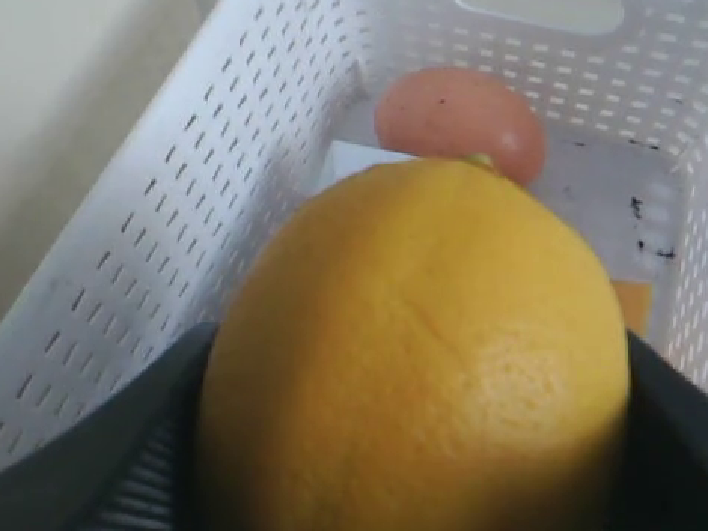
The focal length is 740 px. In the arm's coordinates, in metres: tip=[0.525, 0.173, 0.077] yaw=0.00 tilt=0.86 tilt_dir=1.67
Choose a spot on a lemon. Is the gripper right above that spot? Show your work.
Lemon: at (416, 366)
Spot straight below the gripper: (415, 379)
Gap right in the image ≈ 0.004 m
Gap up in the image ≈ -0.009 m
Image right, in the arm's axes = (cos(yaw), sin(yaw)) = (cos(0.00), sin(0.00)) = (1.000, 0.000)
Image up, in the arm's axes = (-sin(yaw), cos(yaw)) = (0.000, 1.000)
Move = gap right × image right + gap up × image up = 0.004 × (1.000, 0.000) + (-0.009) × (0.000, 1.000) = (0.004, -0.009) m
Goal = tip + move = (0.525, 0.173) + (0.004, -0.009) = (0.529, 0.164) m
Length of the move = √(0.004² + (-0.009)²) = 0.010 m
Lined up (within 0.02 m)? 0.010 < 0.02, so yes
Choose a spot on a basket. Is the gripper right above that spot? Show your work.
Basket: at (229, 140)
Spot straight below the gripper: (415, 379)
Gap right in the image ≈ -0.055 m
Gap up in the image ≈ 0.077 m
Image right, in the arm's axes = (cos(yaw), sin(yaw)) = (cos(0.00), sin(0.00)) = (1.000, 0.000)
Image up, in the arm's axes = (-sin(yaw), cos(yaw)) = (0.000, 1.000)
Move = gap right × image right + gap up × image up = -0.055 × (1.000, 0.000) + 0.077 × (0.000, 1.000) = (-0.055, 0.077) m
Goal = tip + move = (0.525, 0.173) + (-0.055, 0.077) = (0.470, 0.250) m
Length of the move = √((-0.055)² + 0.077²) = 0.095 m
Lined up (within 0.02 m)? 0.095 ≥ 0.02, so no
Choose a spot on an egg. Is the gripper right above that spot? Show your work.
Egg: at (457, 119)
Spot straight below the gripper: (415, 379)
Gap right in the image ≈ 0.008 m
Gap up in the image ≈ 0.096 m
Image right, in the arm's axes = (cos(yaw), sin(yaw)) = (cos(0.00), sin(0.00)) = (1.000, 0.000)
Image up, in the arm's axes = (-sin(yaw), cos(yaw)) = (0.000, 1.000)
Move = gap right × image right + gap up × image up = 0.008 × (1.000, 0.000) + 0.096 × (0.000, 1.000) = (0.008, 0.096) m
Goal = tip + move = (0.525, 0.173) + (0.008, 0.096) = (0.533, 0.269) m
Length of the move = √(0.008² + 0.096²) = 0.096 m
Lined up (within 0.02 m)? 0.096 ≥ 0.02, so no
